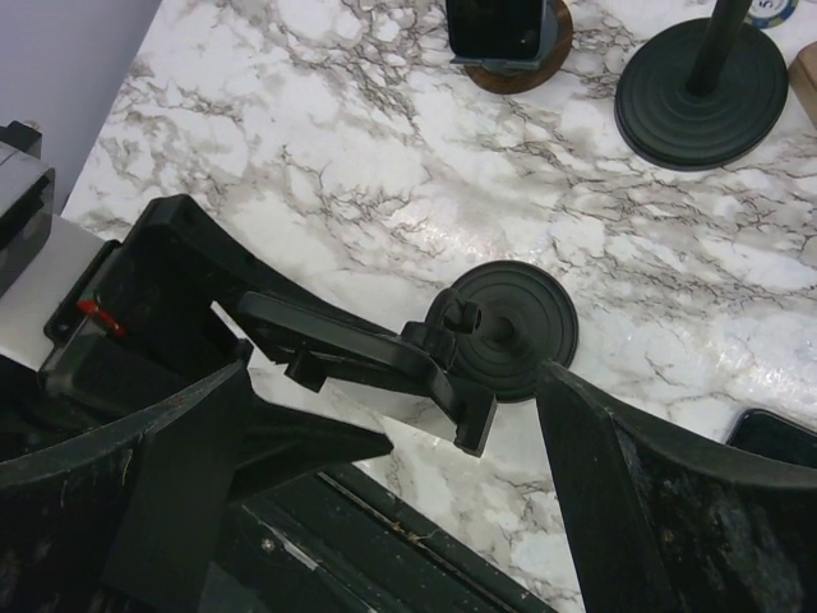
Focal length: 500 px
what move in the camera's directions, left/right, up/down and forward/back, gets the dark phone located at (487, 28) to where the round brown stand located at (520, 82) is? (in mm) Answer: right: 35, down: 16 and forward: 51
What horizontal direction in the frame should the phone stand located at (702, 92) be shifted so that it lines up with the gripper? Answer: left
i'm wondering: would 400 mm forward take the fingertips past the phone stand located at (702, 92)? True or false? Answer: true
